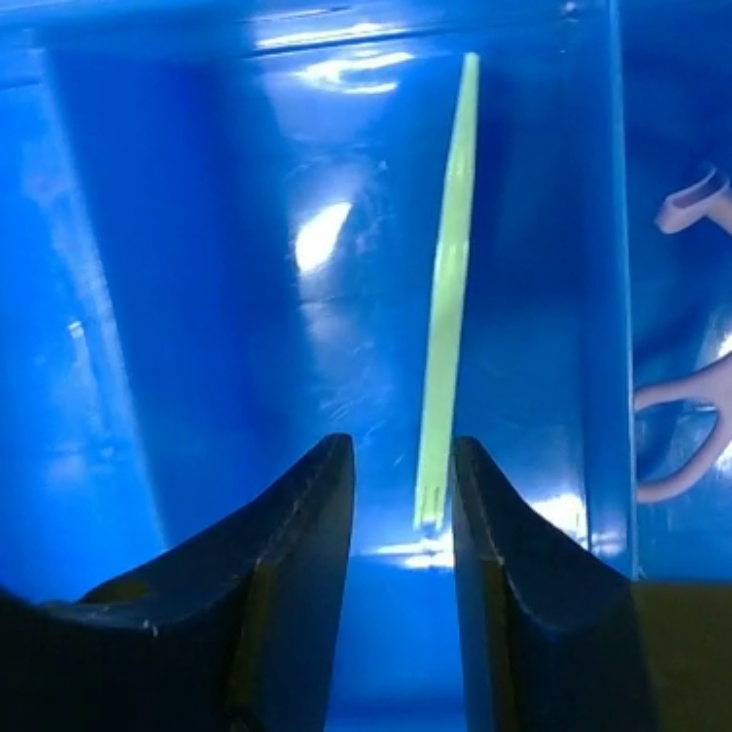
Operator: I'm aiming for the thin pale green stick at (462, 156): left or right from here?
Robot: Right
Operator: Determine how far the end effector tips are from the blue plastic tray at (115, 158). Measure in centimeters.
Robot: 7.4 cm
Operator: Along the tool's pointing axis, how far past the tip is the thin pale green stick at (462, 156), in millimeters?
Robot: 52 mm
